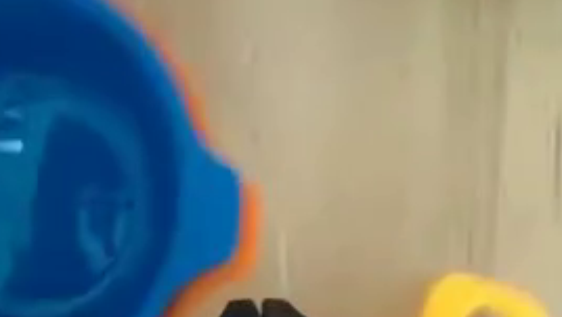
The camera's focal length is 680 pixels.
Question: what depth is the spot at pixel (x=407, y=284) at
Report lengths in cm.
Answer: 17.0 cm from the camera.

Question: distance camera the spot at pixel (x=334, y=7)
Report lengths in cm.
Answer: 17.8 cm, roughly.

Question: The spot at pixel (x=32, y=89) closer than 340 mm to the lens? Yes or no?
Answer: Yes

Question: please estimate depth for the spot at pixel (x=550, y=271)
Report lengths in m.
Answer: I'd say 0.174 m.

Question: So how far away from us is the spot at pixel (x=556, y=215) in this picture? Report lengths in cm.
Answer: Roughly 17.6 cm from the viewpoint.

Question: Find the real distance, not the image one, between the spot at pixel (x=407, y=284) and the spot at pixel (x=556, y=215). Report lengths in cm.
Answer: Close to 4.1 cm.

